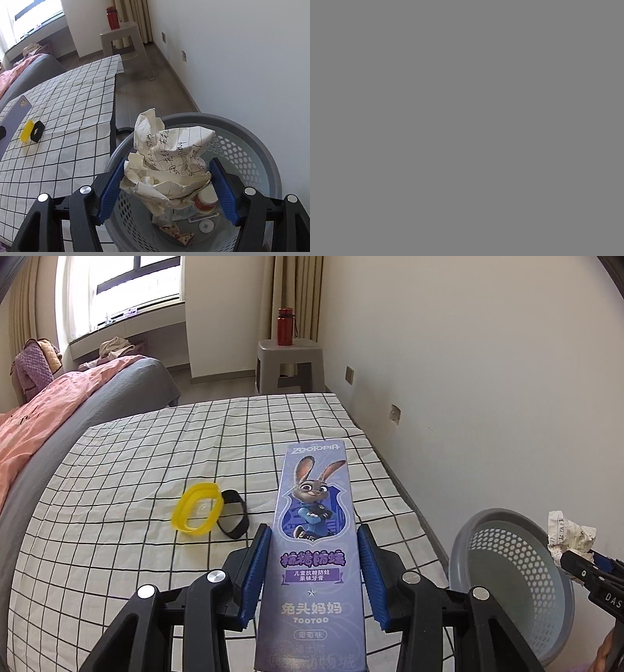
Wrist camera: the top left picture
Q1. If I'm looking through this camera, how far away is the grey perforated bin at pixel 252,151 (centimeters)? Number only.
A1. 22.0

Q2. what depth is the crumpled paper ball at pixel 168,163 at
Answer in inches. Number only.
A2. 4.0

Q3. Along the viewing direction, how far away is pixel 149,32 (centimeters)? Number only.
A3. 170.0

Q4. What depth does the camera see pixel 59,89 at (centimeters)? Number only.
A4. 50.2

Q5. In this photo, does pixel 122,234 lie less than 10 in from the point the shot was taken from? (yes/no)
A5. yes

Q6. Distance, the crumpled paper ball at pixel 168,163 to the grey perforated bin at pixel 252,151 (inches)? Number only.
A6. 7.5

